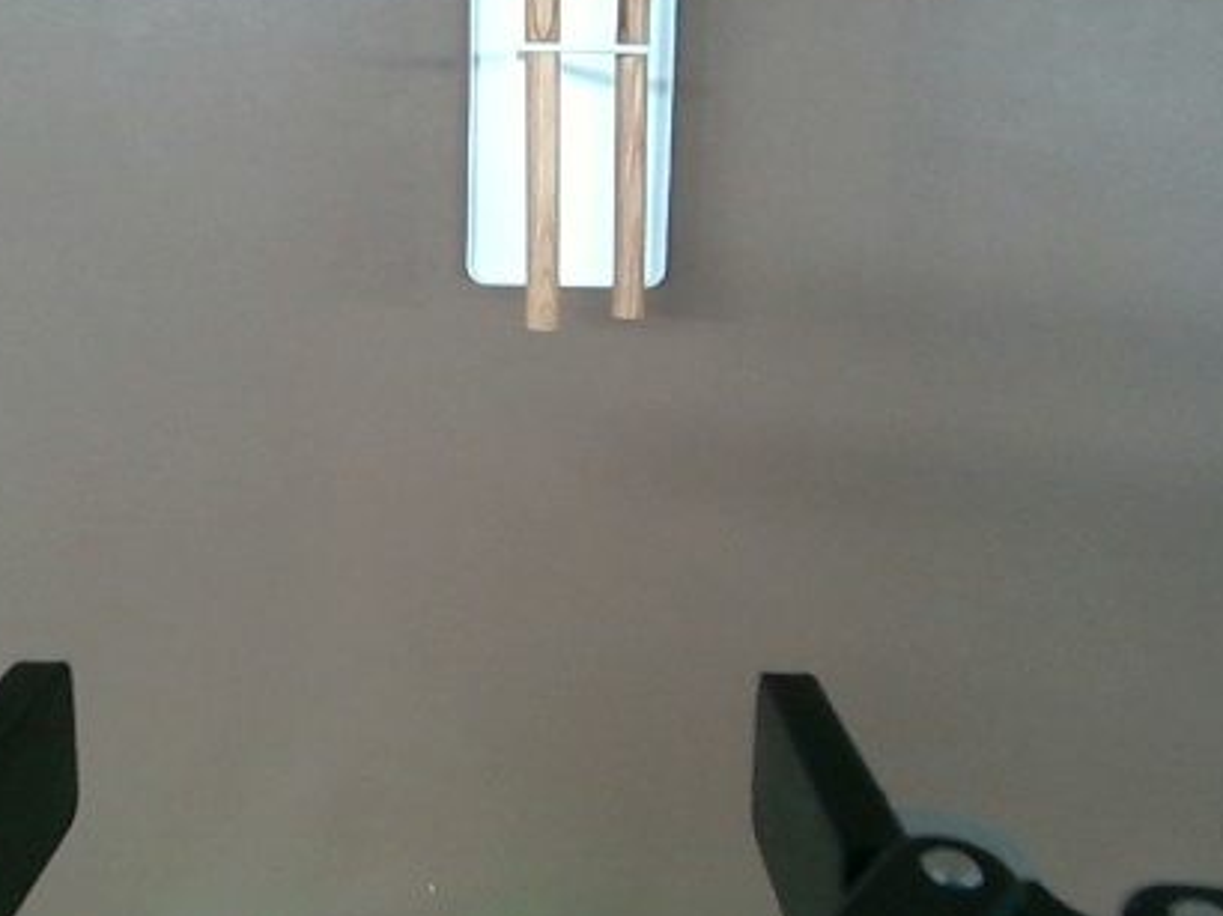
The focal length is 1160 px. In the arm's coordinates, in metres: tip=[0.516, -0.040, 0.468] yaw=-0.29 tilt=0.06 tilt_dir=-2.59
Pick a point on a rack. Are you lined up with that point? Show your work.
Rack: pixel (592, 171)
Where the gripper would land: (506, 301)
Offset right in the image ≈ 0.045 m
Offset up in the image ≈ 0.070 m
Image right, in the arm's axes = (cos(yaw), sin(yaw)) = (cos(-0.29), sin(-0.29)) = (0.958, -0.286)
Image up, in the arm's axes = (-sin(yaw), cos(yaw)) = (0.286, 0.958)
Move = offset right × image right + offset up × image up = 0.045 × (0.958, -0.286) + 0.070 × (0.286, 0.958) = (0.063, 0.054) m
New position = tip + move = (0.516, -0.040) + (0.063, 0.054) = (0.579, 0.014) m
Length of the move = √(0.063² + 0.054²) = 0.083 m
Lined up (within 0.02 m)? 0.083 ≥ 0.02, so no
